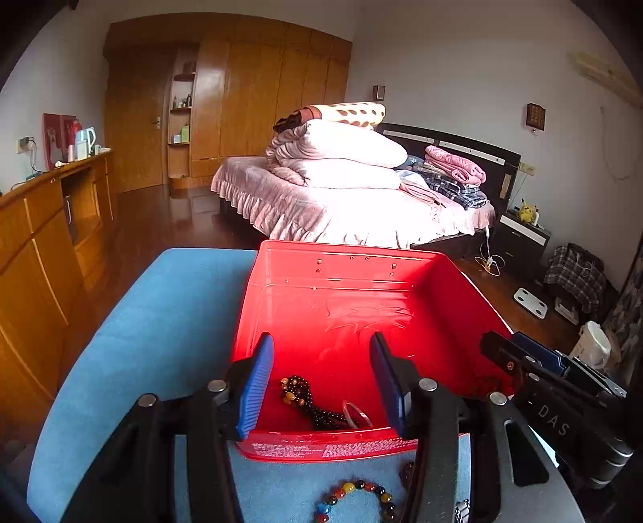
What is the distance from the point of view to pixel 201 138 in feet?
8.29

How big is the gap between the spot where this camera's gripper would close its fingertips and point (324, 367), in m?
0.11

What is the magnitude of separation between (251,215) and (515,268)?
205.7cm

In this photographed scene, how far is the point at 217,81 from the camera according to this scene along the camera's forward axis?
7.192ft

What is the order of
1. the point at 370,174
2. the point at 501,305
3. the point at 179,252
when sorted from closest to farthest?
the point at 179,252
the point at 370,174
the point at 501,305

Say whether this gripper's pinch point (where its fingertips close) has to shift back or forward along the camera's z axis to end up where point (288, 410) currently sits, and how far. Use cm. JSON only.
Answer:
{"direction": "forward", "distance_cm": 5.1}

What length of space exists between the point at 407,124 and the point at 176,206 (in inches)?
112.40

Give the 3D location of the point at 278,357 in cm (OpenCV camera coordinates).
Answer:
(-4.2, 8.1, 23.1)

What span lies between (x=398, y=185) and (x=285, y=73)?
2760mm

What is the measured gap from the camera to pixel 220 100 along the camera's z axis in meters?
2.37

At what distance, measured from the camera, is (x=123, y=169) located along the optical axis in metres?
2.44

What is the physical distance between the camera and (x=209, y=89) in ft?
7.25

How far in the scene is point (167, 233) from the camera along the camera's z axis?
167.8 cm

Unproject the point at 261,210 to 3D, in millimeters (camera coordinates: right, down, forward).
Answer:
(-304, -326, 1206)

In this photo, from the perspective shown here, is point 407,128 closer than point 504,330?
No

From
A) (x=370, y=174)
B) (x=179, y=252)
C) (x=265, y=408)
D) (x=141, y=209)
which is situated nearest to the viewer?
(x=265, y=408)

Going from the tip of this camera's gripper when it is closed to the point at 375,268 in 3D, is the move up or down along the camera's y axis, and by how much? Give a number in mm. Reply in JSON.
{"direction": "up", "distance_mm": 43}

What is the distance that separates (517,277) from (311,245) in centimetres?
211.1

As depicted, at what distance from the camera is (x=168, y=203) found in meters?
2.30

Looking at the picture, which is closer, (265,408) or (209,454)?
(209,454)

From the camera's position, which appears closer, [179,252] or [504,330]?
[504,330]

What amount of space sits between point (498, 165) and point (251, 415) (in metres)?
2.65

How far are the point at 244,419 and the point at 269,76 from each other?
370.5 cm

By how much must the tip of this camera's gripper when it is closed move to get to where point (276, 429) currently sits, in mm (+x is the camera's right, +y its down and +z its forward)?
(-35, 87, 34)

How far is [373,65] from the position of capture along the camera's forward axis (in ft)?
8.42

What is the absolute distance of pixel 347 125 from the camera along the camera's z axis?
1.01 m

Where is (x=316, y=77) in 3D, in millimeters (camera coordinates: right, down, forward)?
(-69, -2921, 2817)
